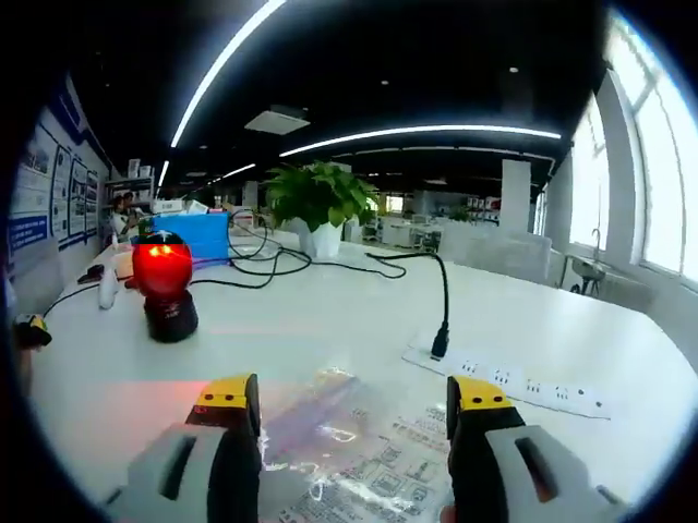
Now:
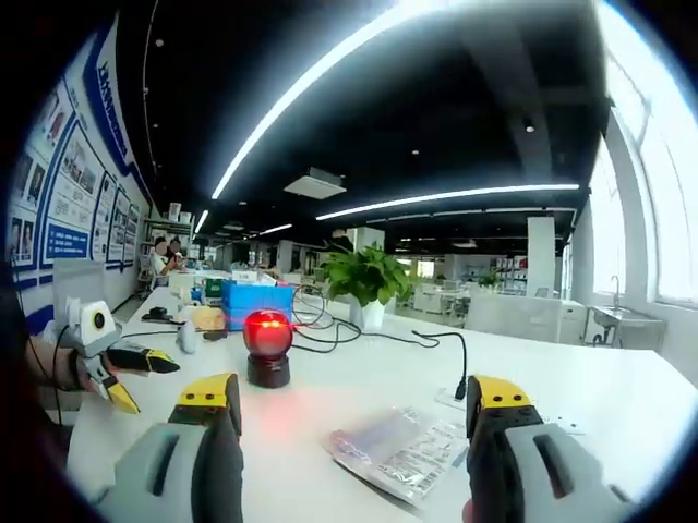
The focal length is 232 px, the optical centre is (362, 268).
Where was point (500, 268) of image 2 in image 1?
[470, 207]
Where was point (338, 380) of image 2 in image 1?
[262, 326]
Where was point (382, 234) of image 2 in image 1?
[348, 169]
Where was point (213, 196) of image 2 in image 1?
[172, 145]
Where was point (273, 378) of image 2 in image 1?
[172, 328]
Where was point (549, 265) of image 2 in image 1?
[522, 210]
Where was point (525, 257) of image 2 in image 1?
[497, 199]
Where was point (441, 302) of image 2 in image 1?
[410, 236]
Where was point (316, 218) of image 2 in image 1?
[280, 155]
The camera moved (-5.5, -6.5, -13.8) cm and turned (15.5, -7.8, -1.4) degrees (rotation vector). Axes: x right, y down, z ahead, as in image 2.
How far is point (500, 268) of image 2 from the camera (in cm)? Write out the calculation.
In image 1: (470, 207)
Lens distortion: too large to triangulate
Estimated depth ≈ 455.0 cm
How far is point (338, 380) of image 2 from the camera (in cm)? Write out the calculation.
In image 1: (262, 326)
Lens distortion: too large to triangulate
Estimated depth ≈ 41.4 cm
